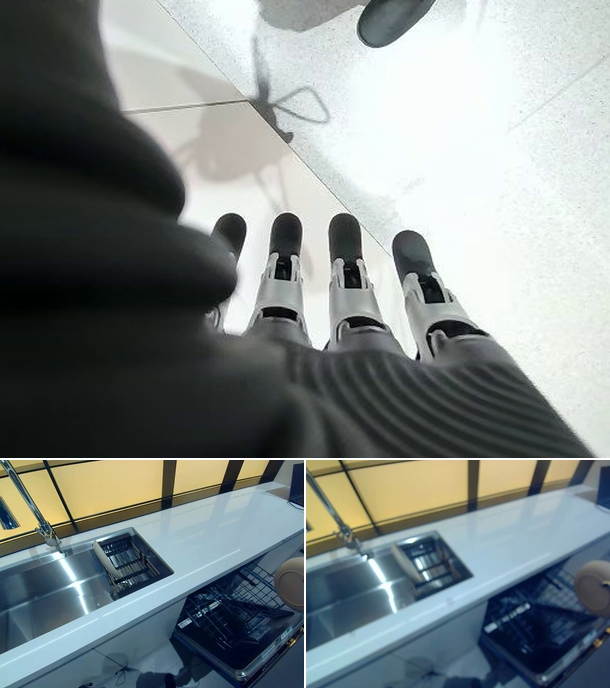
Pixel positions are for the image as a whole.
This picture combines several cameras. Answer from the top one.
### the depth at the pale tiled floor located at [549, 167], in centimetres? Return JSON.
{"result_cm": 58.6}

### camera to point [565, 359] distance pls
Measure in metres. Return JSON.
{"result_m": 0.689}

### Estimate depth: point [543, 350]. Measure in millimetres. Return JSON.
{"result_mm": 690}

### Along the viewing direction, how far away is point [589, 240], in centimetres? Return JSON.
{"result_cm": 61.7}

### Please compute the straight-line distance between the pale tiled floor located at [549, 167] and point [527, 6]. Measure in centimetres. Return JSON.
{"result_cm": 23.8}

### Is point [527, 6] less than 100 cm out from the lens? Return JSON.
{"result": true}

